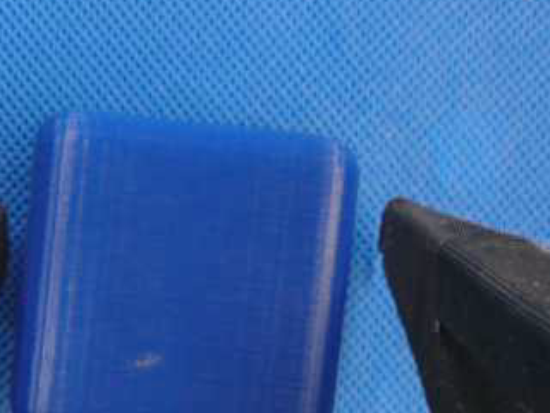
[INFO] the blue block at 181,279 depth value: 0.14 meters.
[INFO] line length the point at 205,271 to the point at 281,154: 0.02 meters.
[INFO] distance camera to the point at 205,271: 0.14 meters.
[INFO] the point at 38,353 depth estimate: 0.14 meters.
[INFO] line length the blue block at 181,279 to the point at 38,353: 0.02 meters.
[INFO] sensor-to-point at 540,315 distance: 0.11 meters.
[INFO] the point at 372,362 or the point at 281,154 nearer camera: The point at 281,154.
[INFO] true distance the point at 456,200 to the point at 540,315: 0.07 meters.
